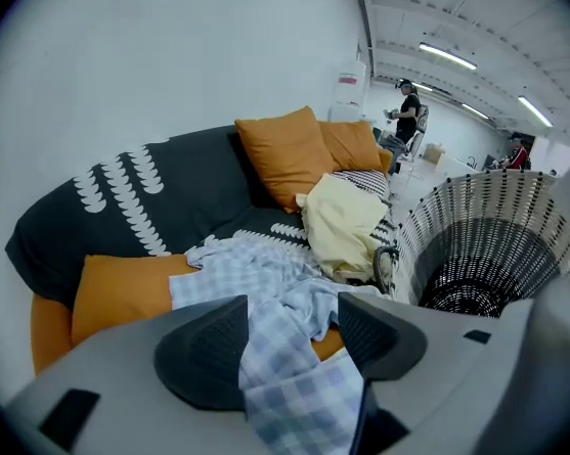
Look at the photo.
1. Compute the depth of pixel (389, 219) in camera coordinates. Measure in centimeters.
56.0
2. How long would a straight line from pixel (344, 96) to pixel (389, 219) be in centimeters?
139.8
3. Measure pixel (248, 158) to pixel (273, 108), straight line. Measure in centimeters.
36.4
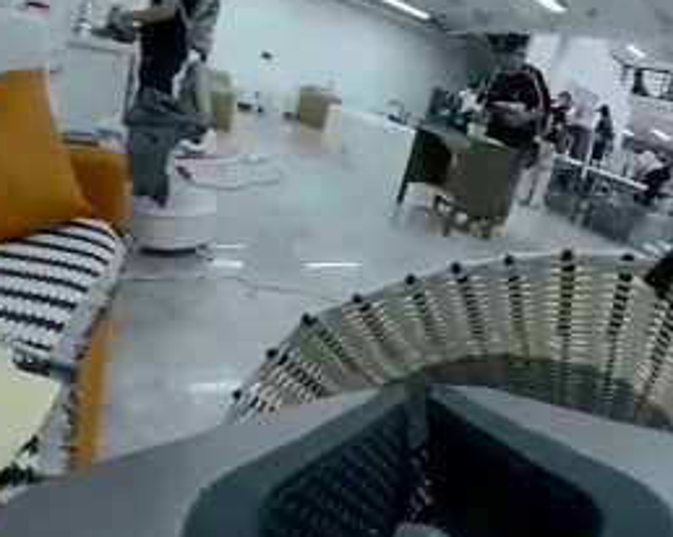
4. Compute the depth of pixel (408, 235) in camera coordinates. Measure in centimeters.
252.4
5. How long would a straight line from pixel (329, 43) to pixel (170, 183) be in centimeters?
500.3
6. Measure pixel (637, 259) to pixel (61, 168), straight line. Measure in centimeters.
103.0
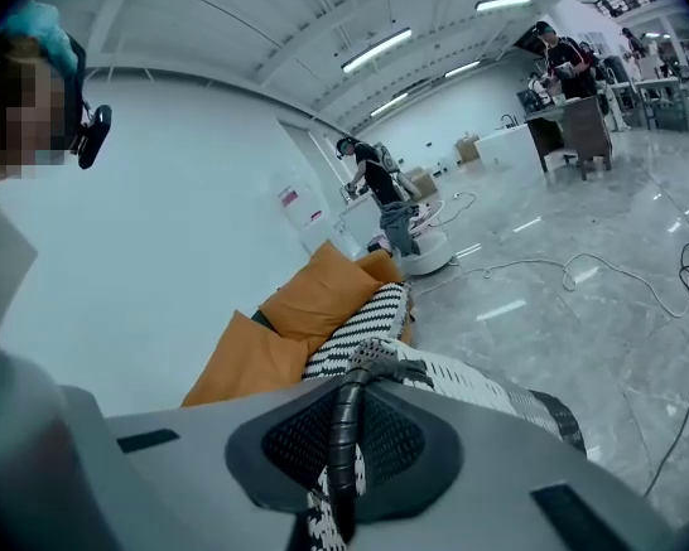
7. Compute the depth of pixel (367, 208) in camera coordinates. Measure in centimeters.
212.1
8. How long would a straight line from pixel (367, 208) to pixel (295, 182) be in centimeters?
100.7
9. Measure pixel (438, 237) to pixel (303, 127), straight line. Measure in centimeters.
348.1
